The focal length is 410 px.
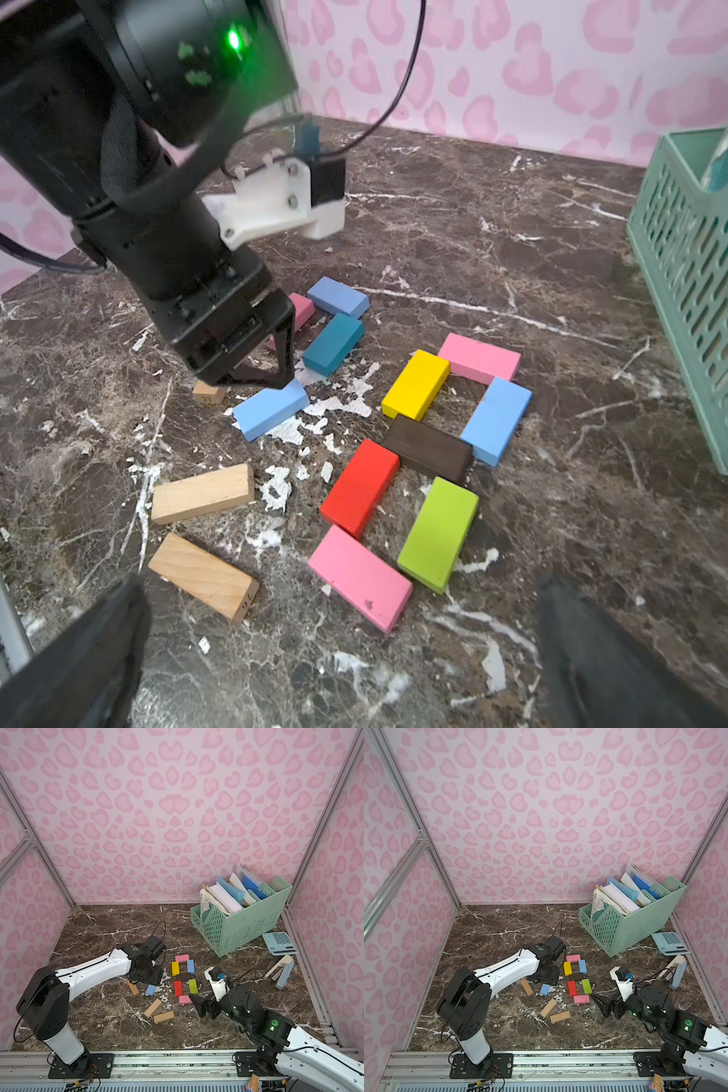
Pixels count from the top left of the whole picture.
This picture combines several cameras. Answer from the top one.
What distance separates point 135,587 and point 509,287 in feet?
1.283

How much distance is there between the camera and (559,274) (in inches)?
16.11

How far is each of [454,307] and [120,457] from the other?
33.1 centimetres

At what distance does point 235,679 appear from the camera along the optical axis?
238 mm

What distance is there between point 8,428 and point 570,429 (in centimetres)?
51.1

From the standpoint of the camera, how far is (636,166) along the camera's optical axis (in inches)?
19.79

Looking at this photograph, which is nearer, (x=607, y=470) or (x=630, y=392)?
(x=607, y=470)

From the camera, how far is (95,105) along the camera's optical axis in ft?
0.508

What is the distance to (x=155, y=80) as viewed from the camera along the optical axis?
0.476 feet

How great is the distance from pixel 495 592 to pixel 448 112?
0.633 metres

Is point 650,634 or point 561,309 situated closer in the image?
point 650,634

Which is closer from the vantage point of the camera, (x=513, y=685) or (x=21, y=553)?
(x=513, y=685)

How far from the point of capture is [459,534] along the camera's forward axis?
0.259 metres

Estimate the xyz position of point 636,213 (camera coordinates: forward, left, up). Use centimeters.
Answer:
(41.7, -26.5, 13.7)

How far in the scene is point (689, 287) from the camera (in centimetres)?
32.2

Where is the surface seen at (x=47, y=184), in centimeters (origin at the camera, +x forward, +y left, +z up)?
(16.0, 13.1, 6.9)

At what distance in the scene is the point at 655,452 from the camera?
0.291 m
